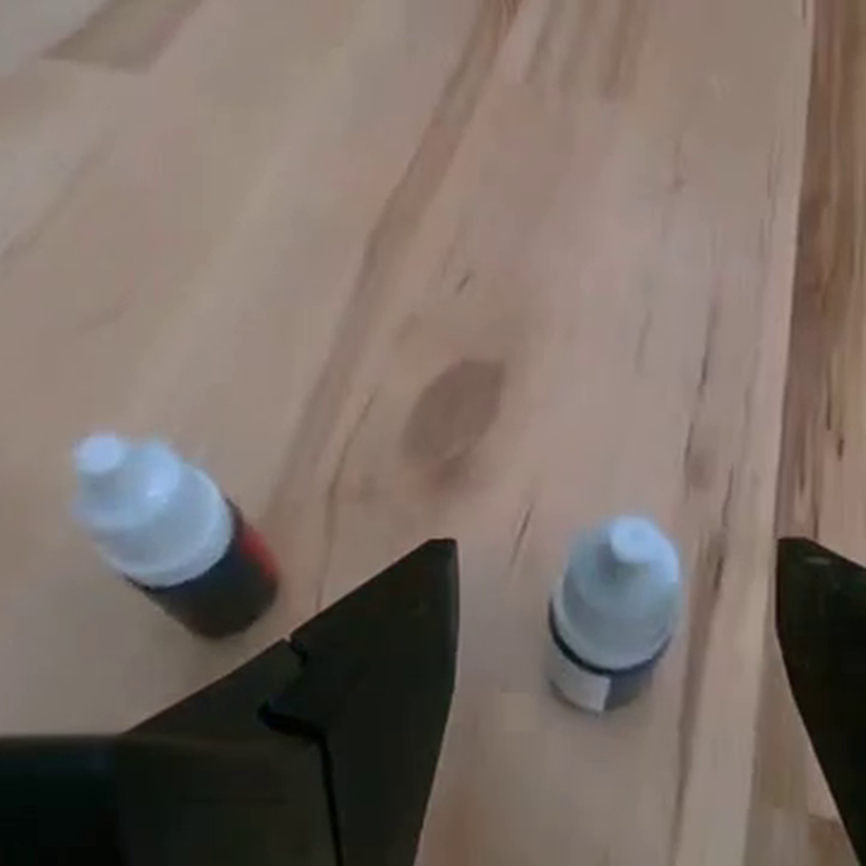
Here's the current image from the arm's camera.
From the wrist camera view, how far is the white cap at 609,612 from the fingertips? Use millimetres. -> 9
